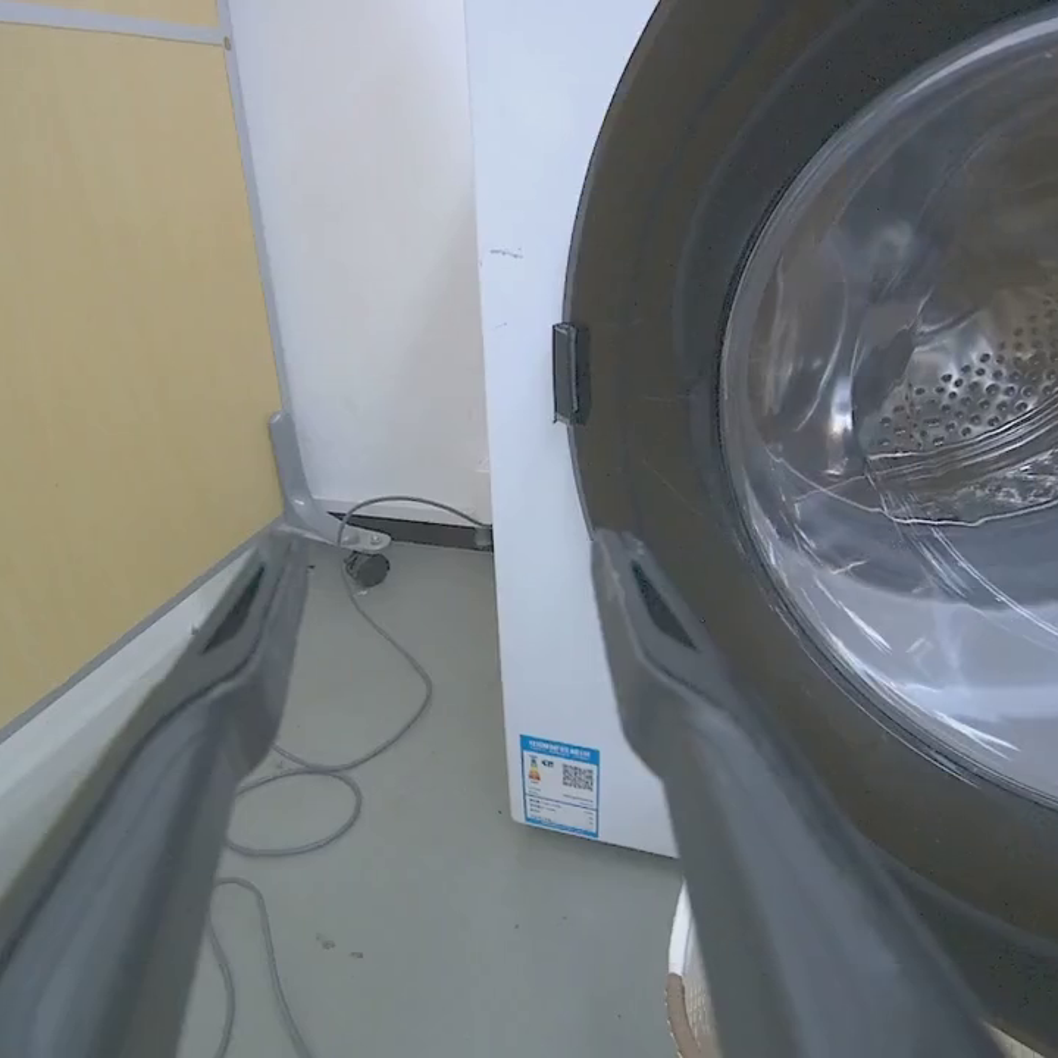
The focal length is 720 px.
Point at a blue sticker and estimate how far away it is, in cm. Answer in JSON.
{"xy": [559, 766], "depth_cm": 62.5}
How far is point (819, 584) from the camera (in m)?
0.484
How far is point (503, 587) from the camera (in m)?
0.554
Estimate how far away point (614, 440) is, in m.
0.439
